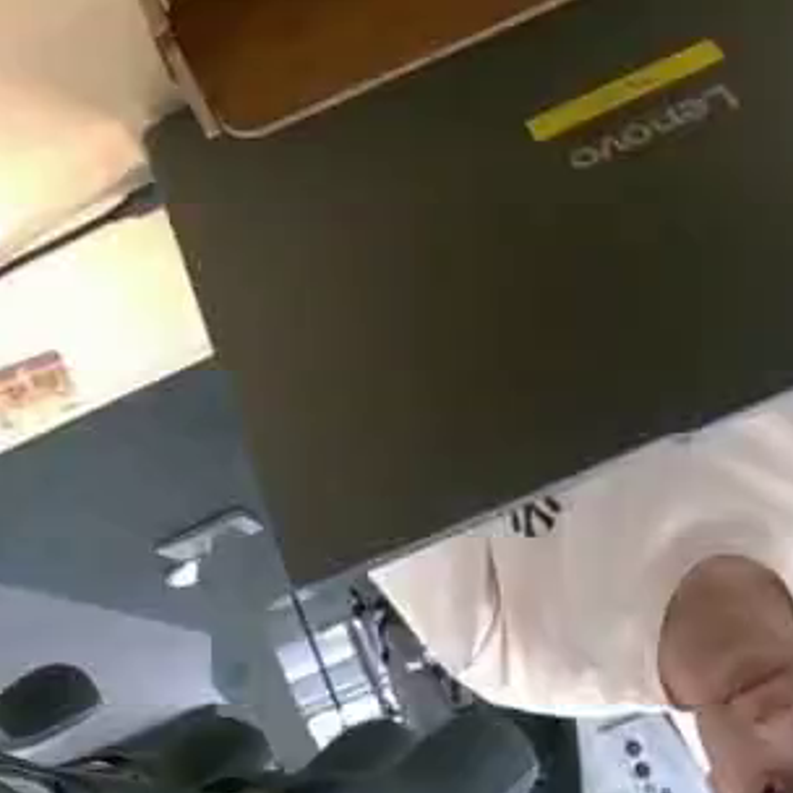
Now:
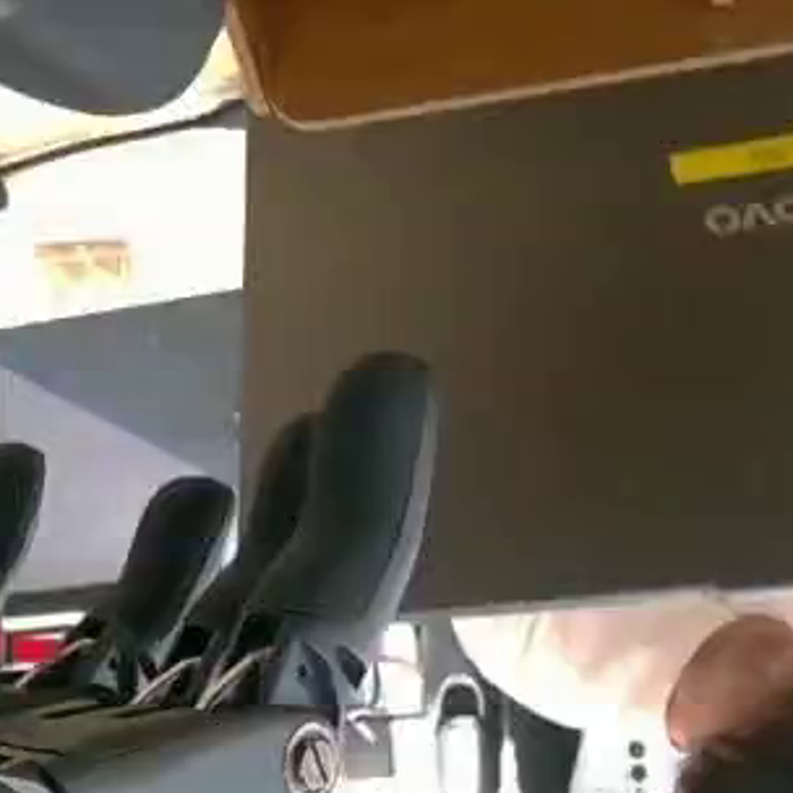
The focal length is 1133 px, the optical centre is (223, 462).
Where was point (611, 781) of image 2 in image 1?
[619, 784]
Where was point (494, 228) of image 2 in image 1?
[402, 216]
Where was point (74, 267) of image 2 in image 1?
[15, 391]
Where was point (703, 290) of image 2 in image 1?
[588, 214]
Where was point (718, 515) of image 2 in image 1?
[662, 375]
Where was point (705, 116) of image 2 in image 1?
[552, 76]
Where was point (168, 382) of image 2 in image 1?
[86, 536]
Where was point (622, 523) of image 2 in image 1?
[588, 405]
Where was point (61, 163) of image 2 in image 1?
out of view
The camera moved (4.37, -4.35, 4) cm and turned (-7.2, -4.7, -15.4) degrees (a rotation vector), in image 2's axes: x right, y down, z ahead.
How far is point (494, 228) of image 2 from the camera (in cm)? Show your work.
In image 1: (402, 216)
Lens distortion: small
Without the rotation = (402, 216) rotated by (7.2, 4.7, 15.4) degrees = (588, 131)
Shift in y = 131 - 228 = -97 px
Pixels from centre = 131 - 462 = -331 px
Depth = (focal length × move down - pixels from centre × move ahead) / shift = (1133 × (-4.35) - (-331) × 4) / (-97) = (-4928.55 - (-1324)) / (-97) = -3604.55 / (-97) = 37.2 cm
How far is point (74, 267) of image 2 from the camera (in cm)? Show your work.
In image 1: (15, 391)
Lens distortion: small
Without the rotation = (15, 391) rotated by (7.2, 4.7, 15.4) degrees = (151, 208)
Shift in x = 151 - 74 = 77 px
Pixels from centre = 151 - 223 = -72 px
Depth = (focal length × move right - pixels from centre × move ahead) / shift = (1133 × 4.37 - (-72) × 4) / 77 = (4951.21 - (-288)) / 77 = 5239.21 / 77 = 68.0 cm
